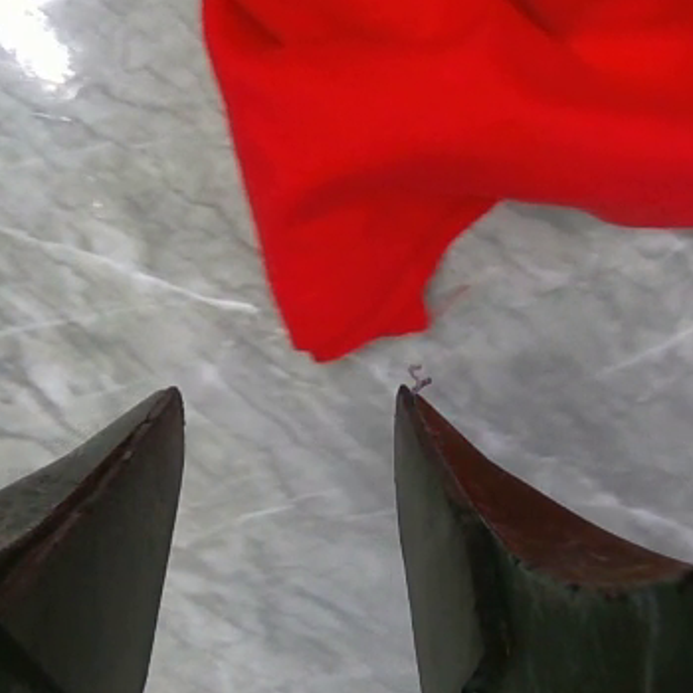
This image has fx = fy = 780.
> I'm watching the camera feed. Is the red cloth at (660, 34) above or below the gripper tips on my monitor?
In the photo, the red cloth at (660, 34) is above the gripper tips.
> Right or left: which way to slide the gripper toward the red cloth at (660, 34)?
Hmm, right.
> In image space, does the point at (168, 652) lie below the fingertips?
Yes.
